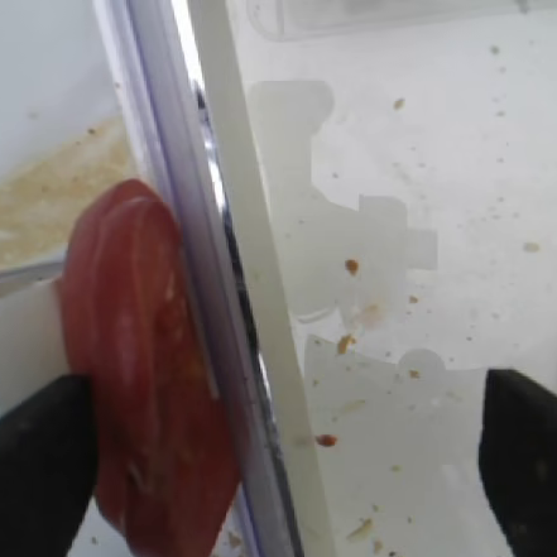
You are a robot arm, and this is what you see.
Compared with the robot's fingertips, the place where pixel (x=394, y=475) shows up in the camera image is lower.
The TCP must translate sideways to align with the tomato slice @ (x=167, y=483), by 0.025 m left.
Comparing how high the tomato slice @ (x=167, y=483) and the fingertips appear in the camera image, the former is lower.
